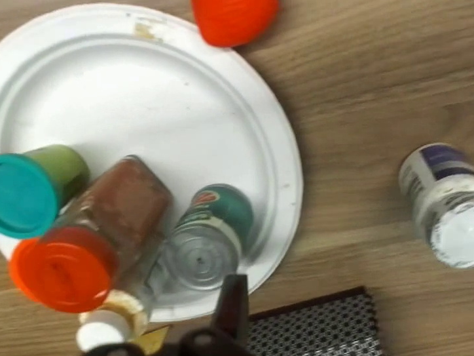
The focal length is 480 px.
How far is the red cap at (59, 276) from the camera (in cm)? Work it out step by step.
Physical size ≈ 4.6 cm
Endpoints: (47, 305), (80, 227)
Apparent size = √((80 − 47)² + (305 − 227)²) = 85 px
Distance from the camera = focal length × physical size ÷ apparent size = 480 × 4.6 ÷ 85 = 26.0 cm
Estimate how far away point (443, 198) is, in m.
0.256
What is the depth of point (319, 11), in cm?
27.7
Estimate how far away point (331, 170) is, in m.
0.323
